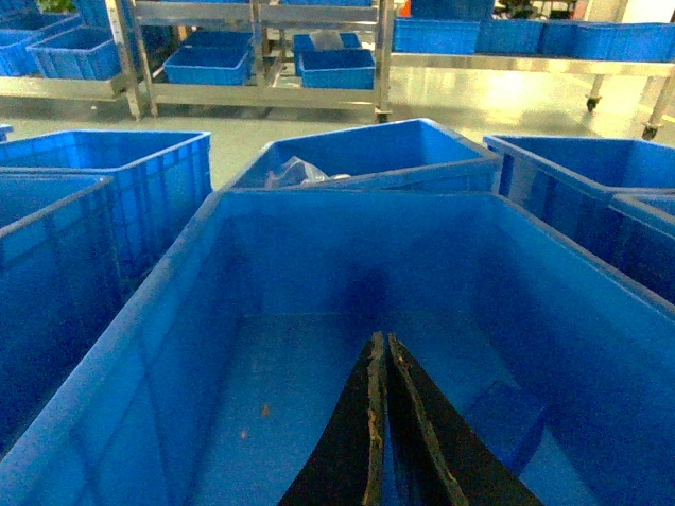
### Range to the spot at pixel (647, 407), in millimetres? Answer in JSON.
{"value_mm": 255}

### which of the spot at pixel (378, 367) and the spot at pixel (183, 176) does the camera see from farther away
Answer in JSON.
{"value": "spot at pixel (183, 176)"}

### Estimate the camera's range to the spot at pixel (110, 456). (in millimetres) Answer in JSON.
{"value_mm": 191}

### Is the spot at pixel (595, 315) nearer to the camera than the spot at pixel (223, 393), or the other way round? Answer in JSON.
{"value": "spot at pixel (595, 315)"}

